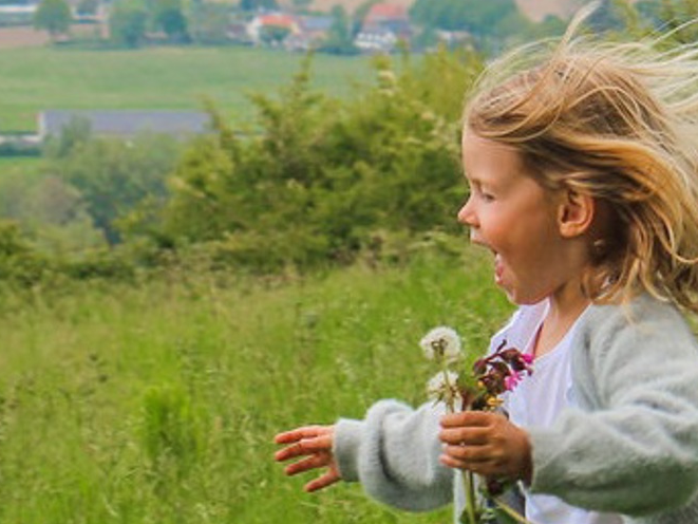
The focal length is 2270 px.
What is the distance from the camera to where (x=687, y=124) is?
2.85 metres

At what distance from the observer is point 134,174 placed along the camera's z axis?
2660 cm

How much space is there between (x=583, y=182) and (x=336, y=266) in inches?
385

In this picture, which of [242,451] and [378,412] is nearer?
[378,412]

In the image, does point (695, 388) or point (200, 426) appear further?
point (200, 426)

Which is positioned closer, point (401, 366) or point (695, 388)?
point (695, 388)

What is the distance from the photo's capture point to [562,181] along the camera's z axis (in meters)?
2.78

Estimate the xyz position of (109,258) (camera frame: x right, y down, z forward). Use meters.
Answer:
(-1.53, -0.02, 14.41)

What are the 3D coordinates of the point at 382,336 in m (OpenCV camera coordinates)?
(0.11, 0.25, 7.60)

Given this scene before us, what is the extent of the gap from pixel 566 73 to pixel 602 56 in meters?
0.10

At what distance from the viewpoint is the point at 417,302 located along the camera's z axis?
28.0 ft

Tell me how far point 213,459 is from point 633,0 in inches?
361

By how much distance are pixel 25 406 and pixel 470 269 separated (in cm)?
267

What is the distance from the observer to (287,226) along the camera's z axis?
13531mm

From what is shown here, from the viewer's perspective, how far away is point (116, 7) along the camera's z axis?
5931 cm

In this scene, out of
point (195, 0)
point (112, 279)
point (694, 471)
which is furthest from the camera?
point (195, 0)

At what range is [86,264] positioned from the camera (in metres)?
14.5

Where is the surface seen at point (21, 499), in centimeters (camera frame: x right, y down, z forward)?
(-80, 58, 551)

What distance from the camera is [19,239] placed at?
1510 centimetres

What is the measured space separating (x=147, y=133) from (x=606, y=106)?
27800 millimetres

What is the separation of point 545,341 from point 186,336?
236 inches

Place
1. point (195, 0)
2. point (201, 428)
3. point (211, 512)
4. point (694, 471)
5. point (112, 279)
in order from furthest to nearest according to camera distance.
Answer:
point (195, 0), point (112, 279), point (201, 428), point (211, 512), point (694, 471)

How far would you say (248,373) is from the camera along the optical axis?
7.07m
